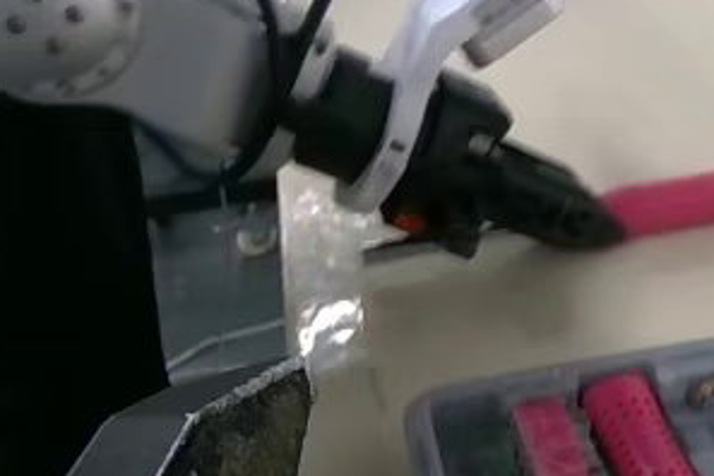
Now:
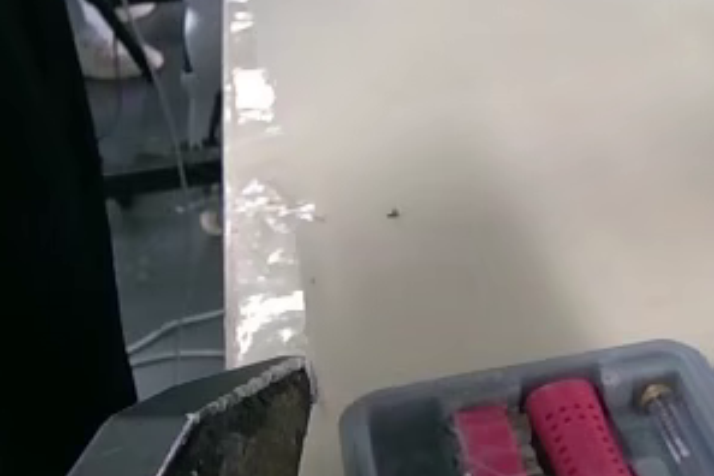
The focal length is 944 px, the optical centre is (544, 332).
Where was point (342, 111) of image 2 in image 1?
hidden
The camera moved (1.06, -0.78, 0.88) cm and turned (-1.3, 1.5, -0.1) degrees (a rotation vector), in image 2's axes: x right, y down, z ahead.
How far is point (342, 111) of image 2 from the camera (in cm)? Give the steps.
Same point in image 1: hidden, so can't triangulate
Depth: about 49.1 cm
